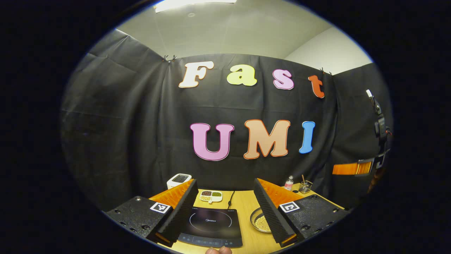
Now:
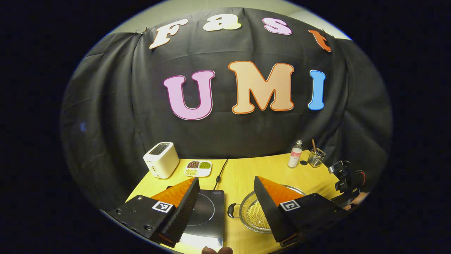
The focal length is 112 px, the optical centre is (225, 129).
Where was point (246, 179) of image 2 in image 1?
[251, 204]
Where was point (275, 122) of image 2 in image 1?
[273, 164]
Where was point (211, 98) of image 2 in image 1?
[228, 146]
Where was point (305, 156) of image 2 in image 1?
[296, 187]
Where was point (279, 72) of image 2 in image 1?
[279, 128]
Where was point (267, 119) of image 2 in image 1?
[267, 162]
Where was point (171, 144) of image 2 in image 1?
[189, 176]
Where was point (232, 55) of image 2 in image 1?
[247, 112]
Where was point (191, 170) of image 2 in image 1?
[206, 197]
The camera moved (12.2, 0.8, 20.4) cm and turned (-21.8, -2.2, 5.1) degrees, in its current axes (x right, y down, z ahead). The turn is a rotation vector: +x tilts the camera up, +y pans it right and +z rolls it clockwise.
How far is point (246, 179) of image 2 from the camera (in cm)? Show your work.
In image 1: (251, 204)
Lens distortion: too large to triangulate
Depth by eye ≈ 52.0 cm
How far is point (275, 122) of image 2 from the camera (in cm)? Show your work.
In image 1: (273, 164)
Lens distortion: too large to triangulate
Depth by eye ≈ 59.7 cm
